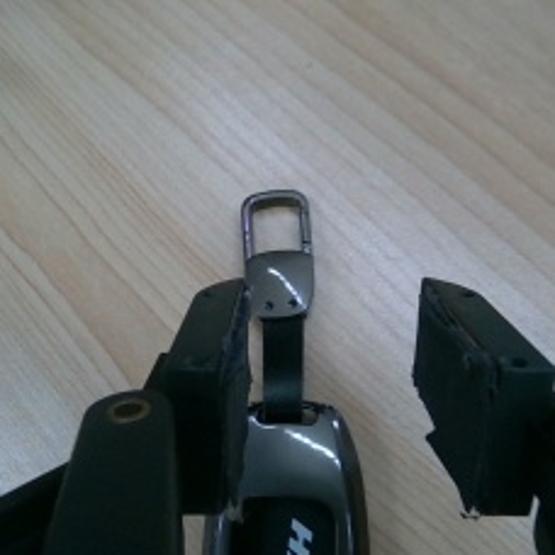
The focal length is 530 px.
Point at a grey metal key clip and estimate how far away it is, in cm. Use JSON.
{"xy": [281, 268], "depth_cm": 15.6}
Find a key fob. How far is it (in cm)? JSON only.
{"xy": [295, 541], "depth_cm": 12.6}
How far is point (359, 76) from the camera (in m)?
0.183
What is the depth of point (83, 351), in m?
0.163
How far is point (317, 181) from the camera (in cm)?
17.3
